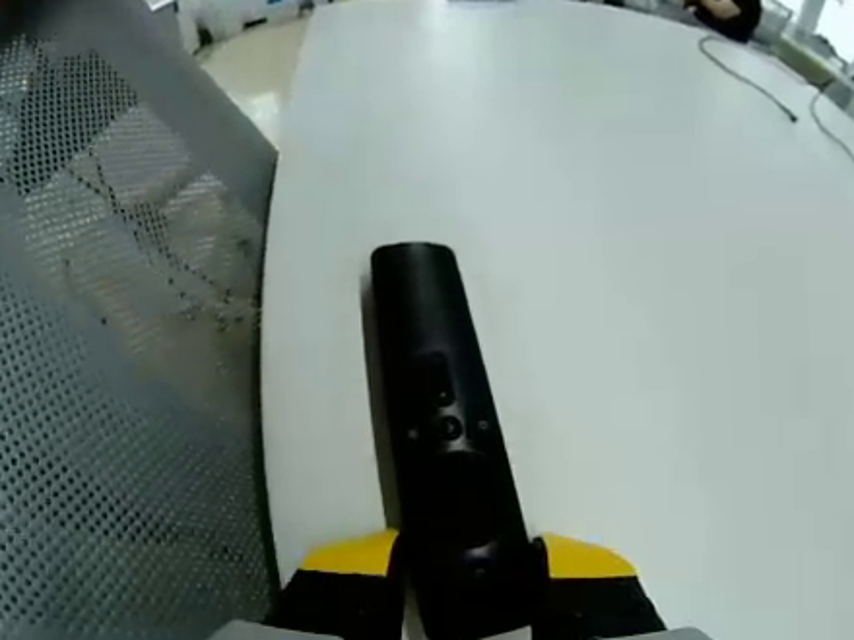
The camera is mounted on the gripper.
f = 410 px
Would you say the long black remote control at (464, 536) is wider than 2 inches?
No.
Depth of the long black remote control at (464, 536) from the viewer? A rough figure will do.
0.11 metres.
